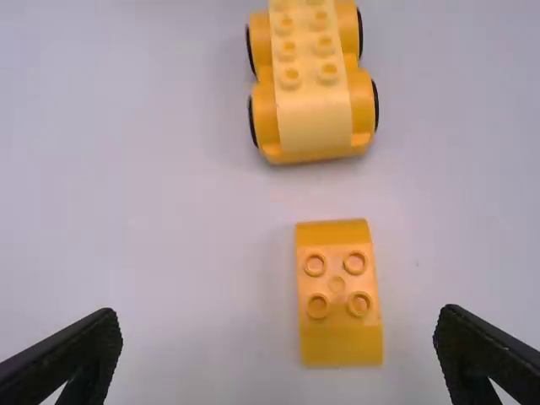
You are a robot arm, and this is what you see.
### I'd like to know the width of the block.
Options: 0.6 centimetres | 0.3 centimetres | 1.4 centimetres | 3.0 centimetres
3.0 centimetres

### how long is the block actually, not in the image
Options: 12.3 centimetres | 26.1 centimetres | 5.8 centimetres
5.8 centimetres

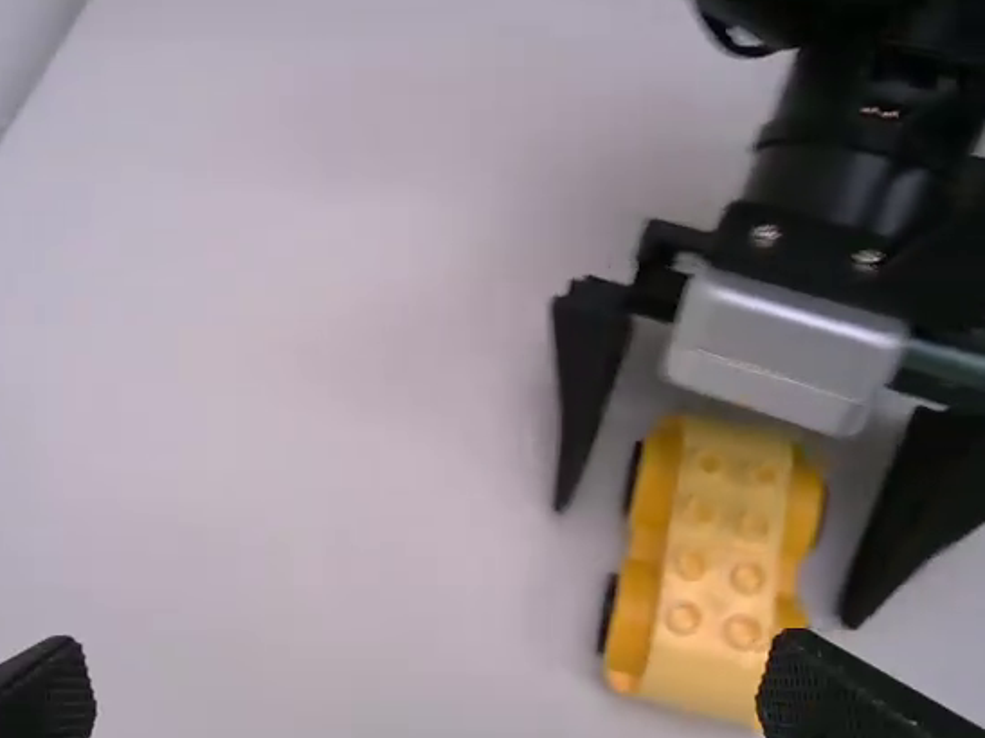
### I'd like to know the width of the car.
Options: 2.4 centimetres | 5.3 centimetres
5.3 centimetres

### how long is the car actually, not in the image
Options: 9.1 centimetres | 15.4 centimetres | 26.1 centimetres
9.1 centimetres

